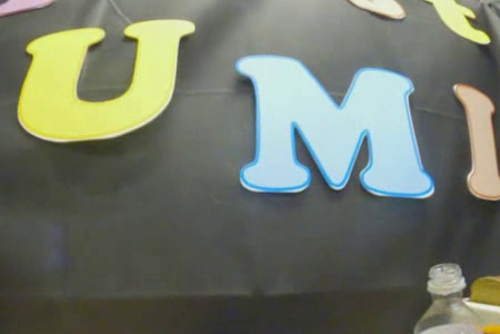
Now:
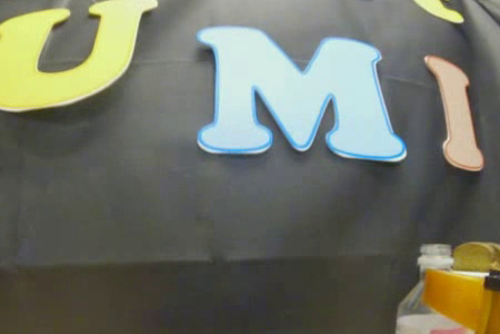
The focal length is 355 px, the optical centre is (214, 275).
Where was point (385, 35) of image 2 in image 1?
[414, 60]
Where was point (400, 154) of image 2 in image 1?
[428, 190]
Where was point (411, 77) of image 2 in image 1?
[441, 107]
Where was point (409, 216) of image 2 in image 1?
[433, 247]
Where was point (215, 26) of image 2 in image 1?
[252, 54]
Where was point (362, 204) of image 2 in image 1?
[391, 238]
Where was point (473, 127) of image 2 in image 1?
[497, 156]
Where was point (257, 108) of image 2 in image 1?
[296, 145]
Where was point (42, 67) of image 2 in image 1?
[81, 94]
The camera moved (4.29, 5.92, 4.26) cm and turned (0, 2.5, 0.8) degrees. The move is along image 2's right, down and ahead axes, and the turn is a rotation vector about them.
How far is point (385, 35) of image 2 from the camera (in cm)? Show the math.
Match in image 1: (414, 60)
Lens distortion: too large to triangulate
Estimated depth ≈ 57.0 cm
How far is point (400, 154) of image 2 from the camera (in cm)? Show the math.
Match in image 1: (428, 190)
Lens distortion: too large to triangulate
Estimated depth ≈ 57.8 cm
